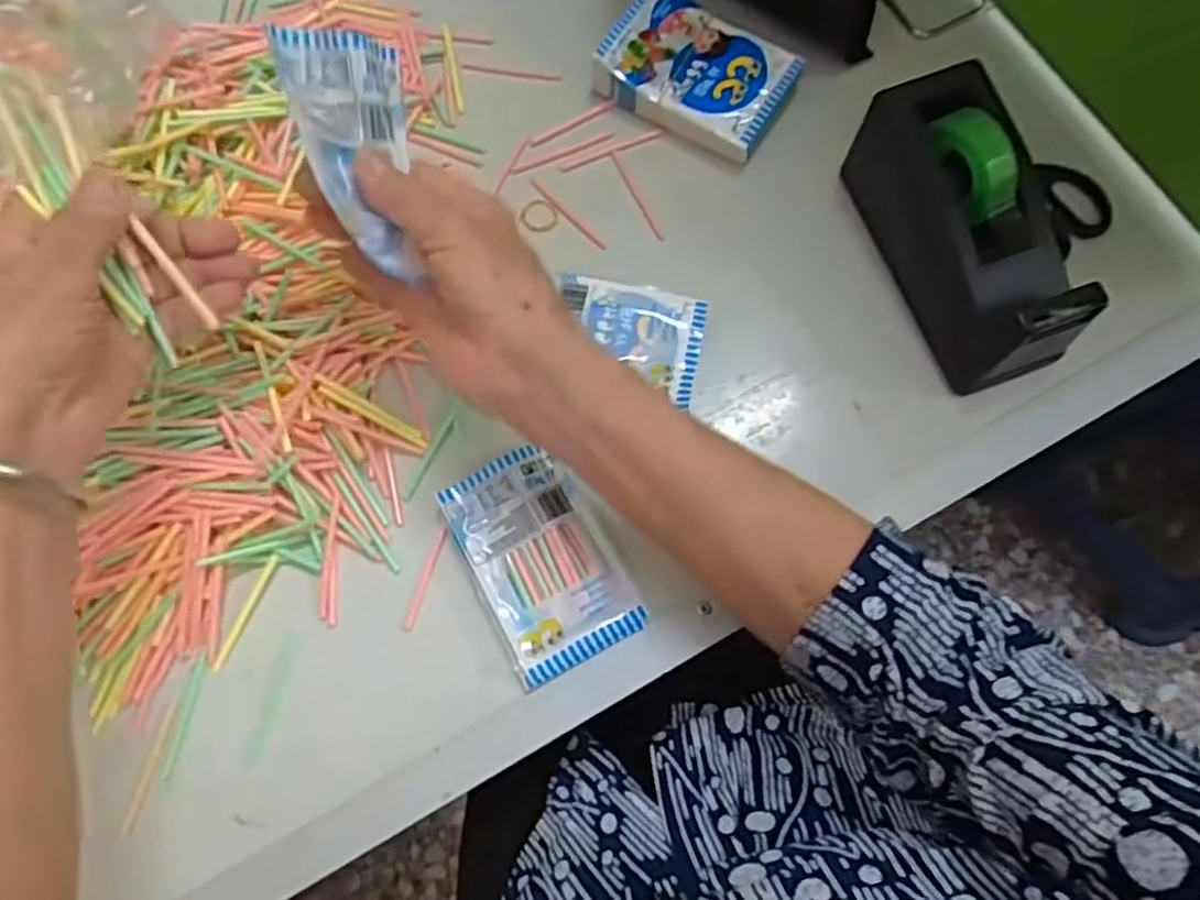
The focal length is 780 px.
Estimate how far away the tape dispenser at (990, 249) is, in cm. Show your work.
Endpoints: (895, 86), (1043, 367)
Actual size ~ 16.1 cm
Size in pixels = sqrt((1043 - 895)**2 + (367 - 86)**2) = 318 px
Distance from the camera = focal length * actual size / size in pixels = 780 * 16.1 / 318 = 39.5 cm
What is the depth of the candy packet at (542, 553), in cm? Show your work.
Endpoints: (483, 466), (590, 659)
Actual size ~ 11.2 cm
Size in pixels = sqrt((590 - 483)**2 + (659 - 466)**2) = 221 px
Distance from the camera = focal length * actual size / size in pixels = 780 * 11.2 / 221 = 39.5 cm
